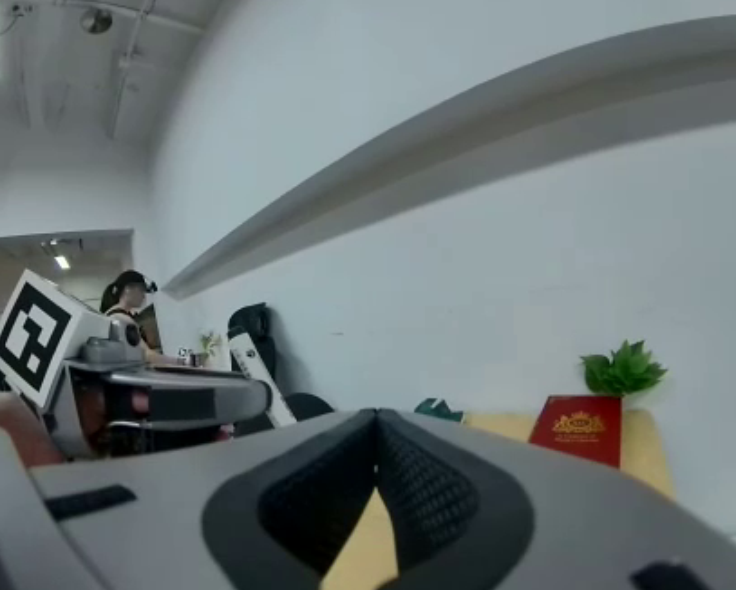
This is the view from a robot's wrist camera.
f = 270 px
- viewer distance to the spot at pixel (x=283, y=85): 823 mm
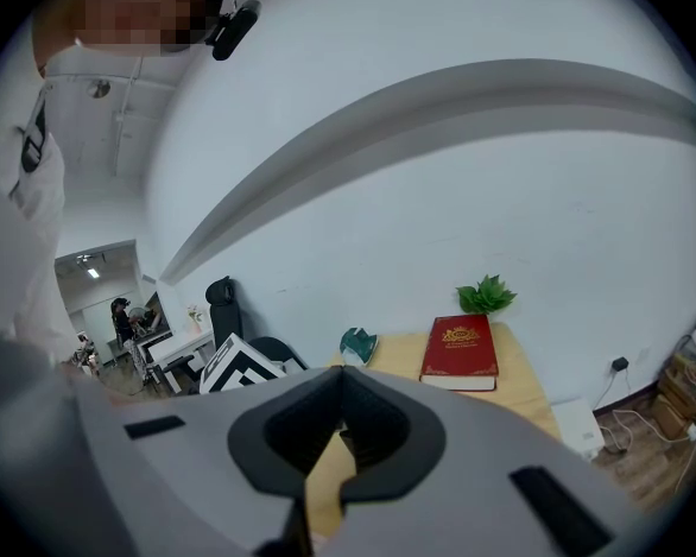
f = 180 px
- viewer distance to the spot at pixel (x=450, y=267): 551 mm
